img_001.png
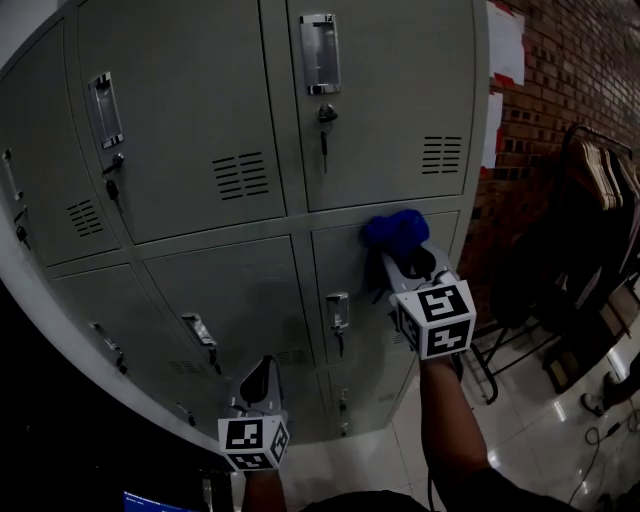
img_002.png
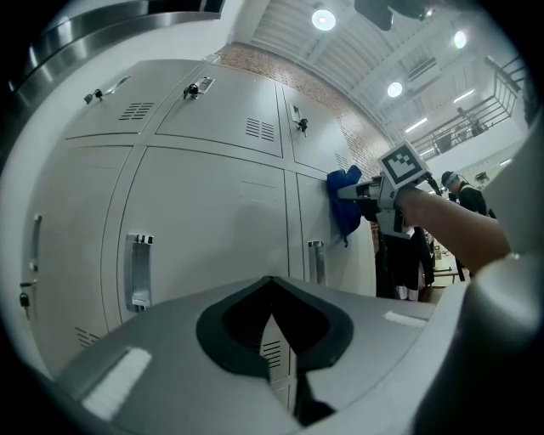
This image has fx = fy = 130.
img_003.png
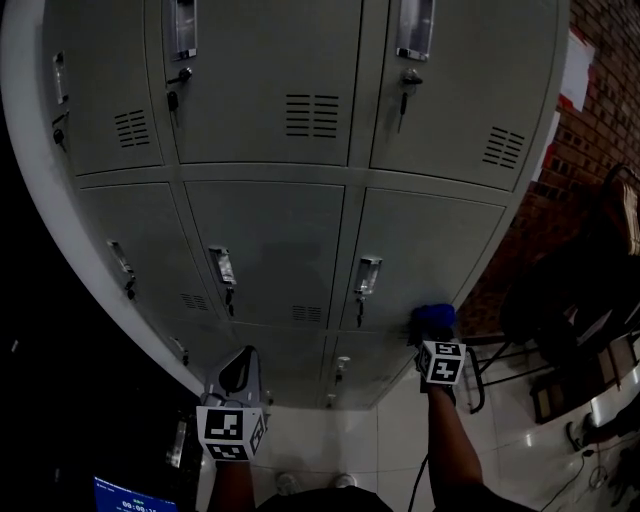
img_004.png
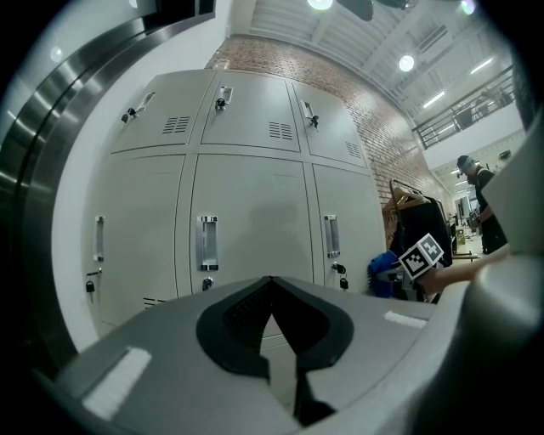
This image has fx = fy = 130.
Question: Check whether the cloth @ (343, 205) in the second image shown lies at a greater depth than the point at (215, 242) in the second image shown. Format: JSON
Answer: {"result": true}

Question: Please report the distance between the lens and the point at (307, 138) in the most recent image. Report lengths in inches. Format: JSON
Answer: {"result_in": 13.8}

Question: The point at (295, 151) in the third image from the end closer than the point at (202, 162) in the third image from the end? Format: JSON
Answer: {"result": false}

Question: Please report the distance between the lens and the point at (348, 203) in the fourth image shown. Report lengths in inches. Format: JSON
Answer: {"result_in": 13.5}

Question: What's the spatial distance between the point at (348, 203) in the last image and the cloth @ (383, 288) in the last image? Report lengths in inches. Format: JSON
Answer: {"result_in": 11.3}

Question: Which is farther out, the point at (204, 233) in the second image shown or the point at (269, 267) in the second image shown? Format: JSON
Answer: {"result": "point at (269, 267) in the second image shown"}

